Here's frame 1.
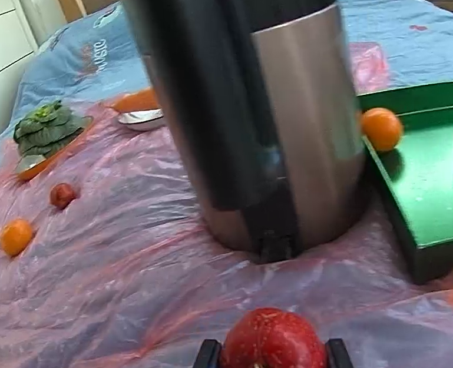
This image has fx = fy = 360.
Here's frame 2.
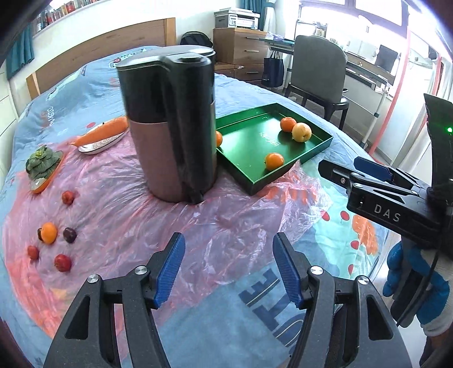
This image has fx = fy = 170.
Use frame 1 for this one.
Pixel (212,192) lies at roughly 16 cm from the camera.
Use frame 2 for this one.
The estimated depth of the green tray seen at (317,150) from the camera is 37 cm.
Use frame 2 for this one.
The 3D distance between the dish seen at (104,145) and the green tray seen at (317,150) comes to 54 cm.
